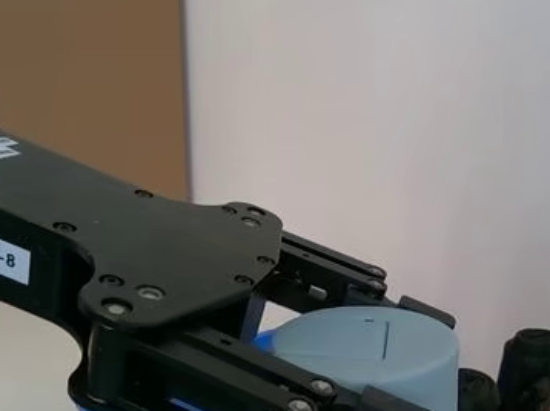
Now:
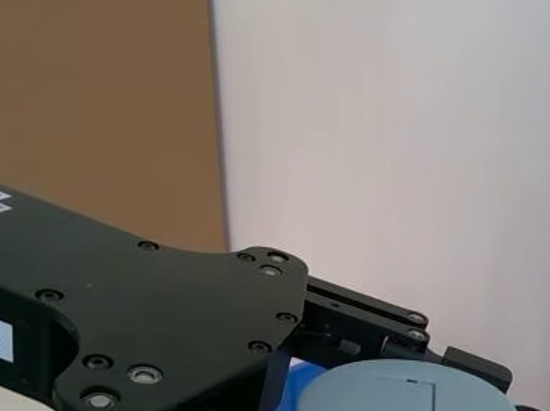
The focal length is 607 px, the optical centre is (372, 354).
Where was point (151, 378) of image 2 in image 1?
[155, 296]
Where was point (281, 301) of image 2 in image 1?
[260, 247]
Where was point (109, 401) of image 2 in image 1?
[123, 310]
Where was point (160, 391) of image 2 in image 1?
[164, 306]
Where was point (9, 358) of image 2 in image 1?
[25, 281]
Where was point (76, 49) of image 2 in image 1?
[41, 8]
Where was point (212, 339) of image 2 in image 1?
[204, 272]
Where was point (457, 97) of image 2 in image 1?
[421, 82]
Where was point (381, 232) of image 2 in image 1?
[344, 209]
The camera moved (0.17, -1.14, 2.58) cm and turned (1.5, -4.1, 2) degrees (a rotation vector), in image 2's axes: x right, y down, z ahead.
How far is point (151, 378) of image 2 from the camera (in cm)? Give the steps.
In image 1: (155, 296)
Lens distortion: small
Corrected for the turn = (155, 296) rotated by (-1.5, 4.1, -2) degrees = (202, 320)
Parallax in y = 320 - 378 = -58 px
Pixels from centre = 320 - 354 = -34 px
Depth = (focal length * move down - pixels from centre * move ahead) / parallax = (607 * (-1.14) - (-34) * 2.58) / (-58) = (-691.98 - (-87.72)) / (-58) = -604.26 / (-58) = 10.4 cm
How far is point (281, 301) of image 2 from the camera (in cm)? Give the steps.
In image 1: (260, 247)
Lens distortion: small
Corrected for the turn = (260, 247) rotated by (-1.5, 4.1, -2) degrees = (301, 268)
Parallax in y = 268 - 301 = -33 px
Pixels from centre = 268 - 354 = -86 px
Depth = (focal length * move down - pixels from centre * move ahead) / parallax = (607 * (-1.14) - (-86) * 2.58) / (-33) = (-691.98 - (-221.88)) / (-33) = -470.1 / (-33) = 14.2 cm
